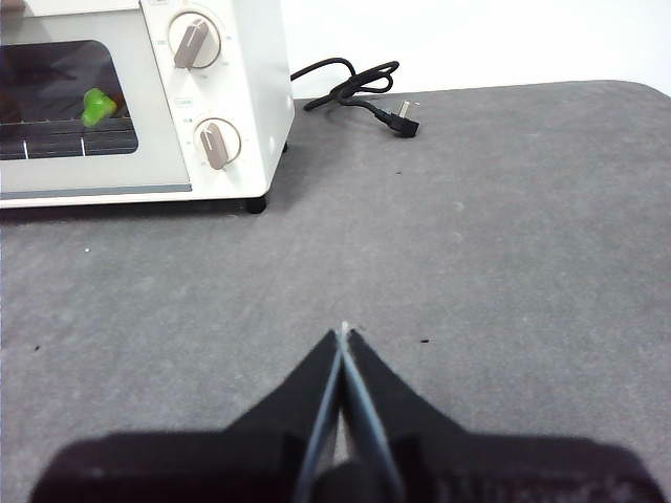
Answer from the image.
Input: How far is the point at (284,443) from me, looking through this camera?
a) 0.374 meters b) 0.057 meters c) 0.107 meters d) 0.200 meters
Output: b
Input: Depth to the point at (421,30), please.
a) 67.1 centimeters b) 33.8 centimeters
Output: a
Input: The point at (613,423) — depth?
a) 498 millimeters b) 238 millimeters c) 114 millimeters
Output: b
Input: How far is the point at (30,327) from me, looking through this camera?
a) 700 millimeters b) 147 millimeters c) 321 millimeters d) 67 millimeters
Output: c
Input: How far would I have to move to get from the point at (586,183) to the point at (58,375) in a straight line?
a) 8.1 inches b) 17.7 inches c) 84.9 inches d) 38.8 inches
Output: b
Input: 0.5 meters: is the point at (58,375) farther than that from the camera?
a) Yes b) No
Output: b
